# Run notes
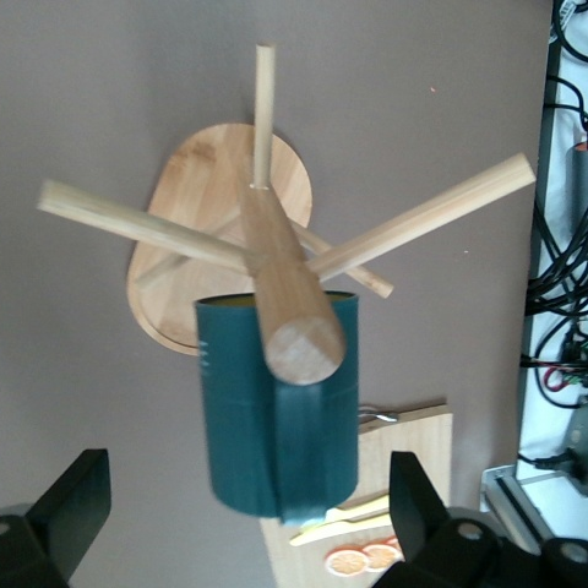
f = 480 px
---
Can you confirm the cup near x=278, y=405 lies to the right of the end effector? Yes.
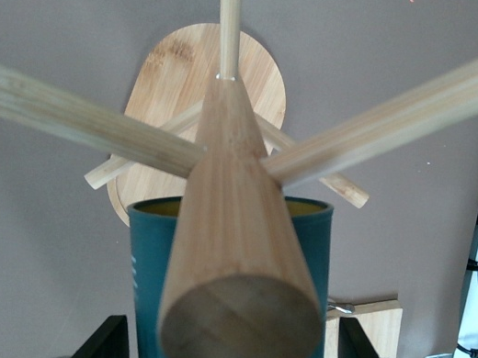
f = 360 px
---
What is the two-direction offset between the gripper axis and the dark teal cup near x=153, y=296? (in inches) Left: 0.8 inches; up: 1.5 inches.
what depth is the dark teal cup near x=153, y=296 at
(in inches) Roughly 4.4 inches.
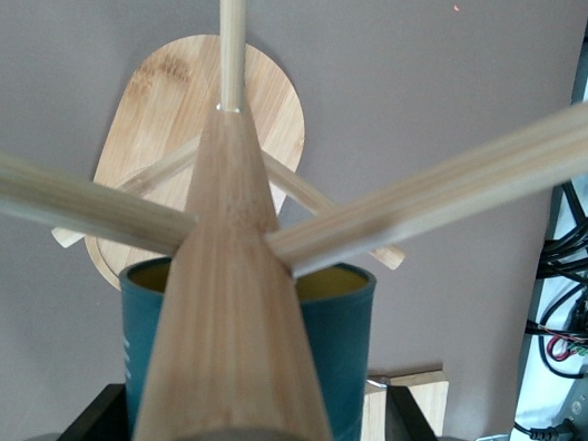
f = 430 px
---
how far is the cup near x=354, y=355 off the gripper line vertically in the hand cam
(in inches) Up: 1.5 inches.
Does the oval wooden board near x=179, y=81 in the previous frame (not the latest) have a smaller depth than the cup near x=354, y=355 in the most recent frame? No.
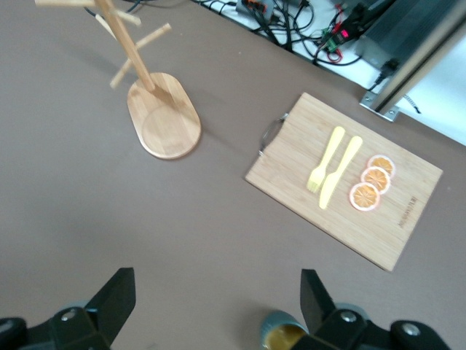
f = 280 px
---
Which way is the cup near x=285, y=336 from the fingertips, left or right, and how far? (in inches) Right: 3.5 inches.
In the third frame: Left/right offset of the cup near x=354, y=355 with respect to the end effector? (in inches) Right: 1.1 inches.
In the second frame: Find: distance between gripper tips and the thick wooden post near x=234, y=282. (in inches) Roughly 5.0 inches.
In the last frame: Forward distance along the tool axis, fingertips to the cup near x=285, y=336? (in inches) Roughly 10.4 inches.
